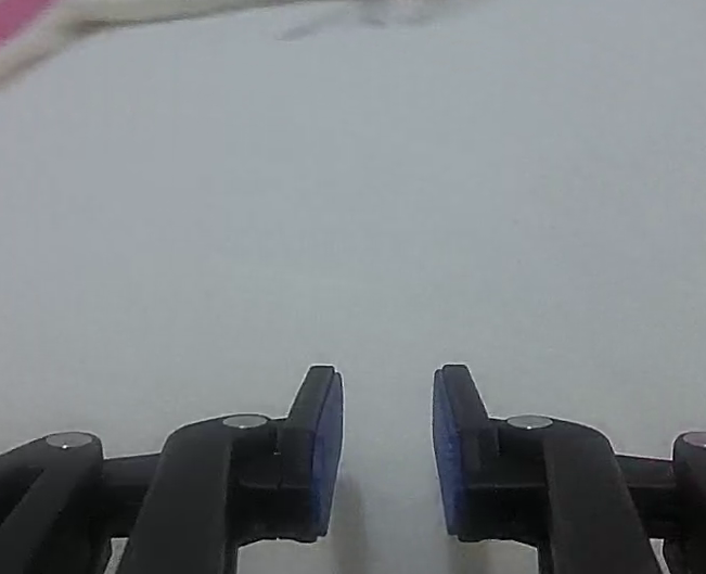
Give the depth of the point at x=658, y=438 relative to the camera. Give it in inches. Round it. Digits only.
7

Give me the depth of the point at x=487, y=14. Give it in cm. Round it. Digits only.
34

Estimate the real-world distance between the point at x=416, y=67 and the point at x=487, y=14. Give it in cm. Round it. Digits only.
5

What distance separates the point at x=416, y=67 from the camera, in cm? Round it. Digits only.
31

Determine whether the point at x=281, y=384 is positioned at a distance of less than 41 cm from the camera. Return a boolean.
true

